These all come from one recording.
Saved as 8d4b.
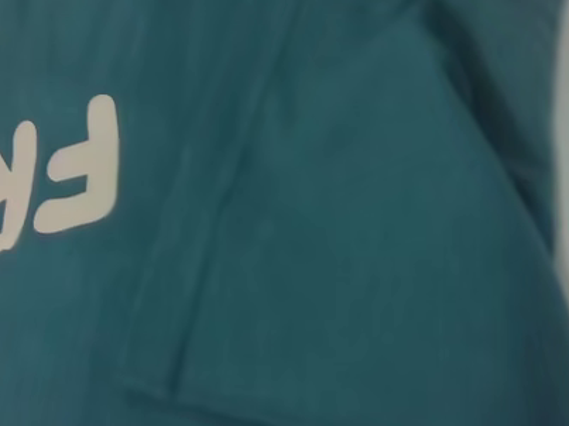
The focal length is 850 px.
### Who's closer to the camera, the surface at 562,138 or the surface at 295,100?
The surface at 562,138

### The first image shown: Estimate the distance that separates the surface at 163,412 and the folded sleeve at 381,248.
82 millimetres

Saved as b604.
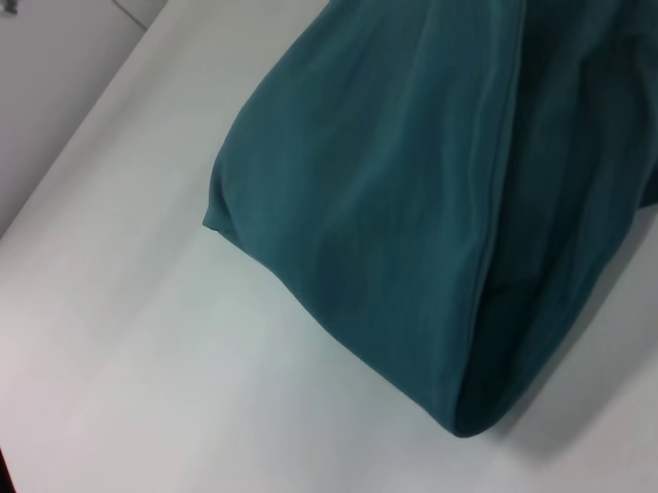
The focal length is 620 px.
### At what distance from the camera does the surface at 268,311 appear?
388 millimetres

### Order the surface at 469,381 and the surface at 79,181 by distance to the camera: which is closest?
The surface at 469,381

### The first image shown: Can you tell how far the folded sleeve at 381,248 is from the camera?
232 millimetres

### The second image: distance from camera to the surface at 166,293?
480 millimetres

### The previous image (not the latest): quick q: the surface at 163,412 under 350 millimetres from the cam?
Yes

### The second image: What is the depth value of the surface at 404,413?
287 millimetres

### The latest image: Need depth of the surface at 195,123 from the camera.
593 millimetres

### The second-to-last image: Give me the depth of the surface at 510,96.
232 millimetres

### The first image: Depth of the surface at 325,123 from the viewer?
255 millimetres

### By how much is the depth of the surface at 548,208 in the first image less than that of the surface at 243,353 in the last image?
161 millimetres

